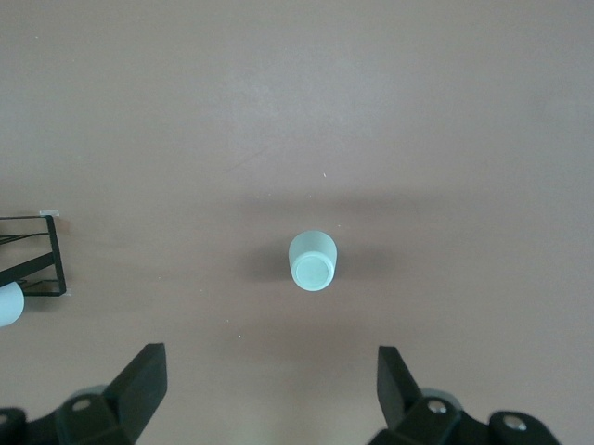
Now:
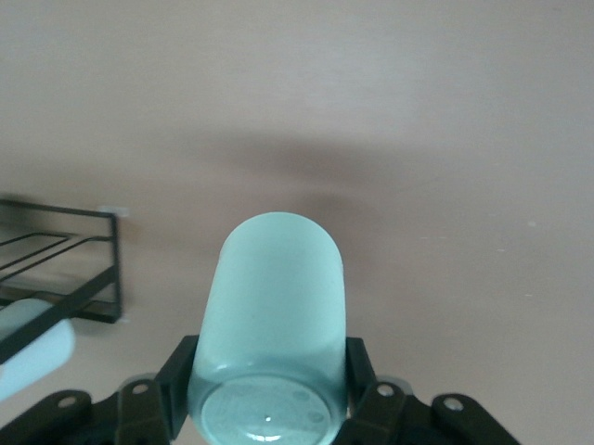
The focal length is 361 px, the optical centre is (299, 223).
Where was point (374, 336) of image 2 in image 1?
[243, 276]
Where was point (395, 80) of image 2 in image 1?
[210, 97]
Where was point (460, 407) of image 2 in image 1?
on the gripper
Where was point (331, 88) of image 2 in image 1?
[173, 109]
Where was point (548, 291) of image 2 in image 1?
[349, 221]
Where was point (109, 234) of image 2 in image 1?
[46, 230]
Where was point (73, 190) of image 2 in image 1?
[18, 203]
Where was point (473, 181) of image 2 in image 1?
[277, 153]
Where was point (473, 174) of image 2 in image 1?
[276, 149]
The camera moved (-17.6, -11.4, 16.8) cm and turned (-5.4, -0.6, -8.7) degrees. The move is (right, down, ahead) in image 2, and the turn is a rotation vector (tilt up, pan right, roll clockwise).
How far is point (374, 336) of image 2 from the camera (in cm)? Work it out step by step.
In image 1: (243, 276)
Lens distortion: small
Corrected for the turn = (243, 276) rotated by (5.4, 0.6, 8.7) degrees = (243, 233)
Parallax in x = 243 - 374 = -131 px
Pixels from centre = 243 - 299 = -56 px
Depth = (focal length · move right - pixels from centre · move ahead) / parallax = (361 · (-17.6) - (-56) · 16.8) / (-131) = (-6353.6 - (-940.8)) / (-131) = -5412.8 / (-131) = 41.3 cm
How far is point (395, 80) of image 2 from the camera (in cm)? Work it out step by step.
In image 1: (210, 97)
Lens distortion: small
Corrected for the turn = (210, 97) rotated by (5.4, 0.6, 8.7) degrees = (234, 45)
Parallax in x = 234 - 395 = -161 px
Pixels from centre = 234 - 299 = -65 px
Depth = (focal length · move right - pixels from centre · move ahead) / parallax = (361 · (-17.6) - (-65) · 16.8) / (-161) = (-6353.6 - (-1092)) / (-161) = -5261.6 / (-161) = 32.7 cm
